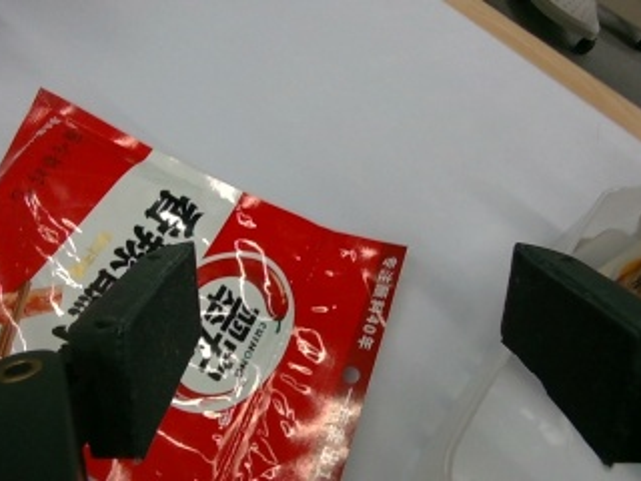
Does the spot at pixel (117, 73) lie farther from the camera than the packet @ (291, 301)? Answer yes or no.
yes

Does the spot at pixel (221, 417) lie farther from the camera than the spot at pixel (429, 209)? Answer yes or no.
no

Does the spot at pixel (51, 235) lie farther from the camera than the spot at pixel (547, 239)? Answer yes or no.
no

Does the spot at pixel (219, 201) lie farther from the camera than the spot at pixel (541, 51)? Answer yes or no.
no

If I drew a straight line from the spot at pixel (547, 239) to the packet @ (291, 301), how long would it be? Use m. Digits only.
0.186

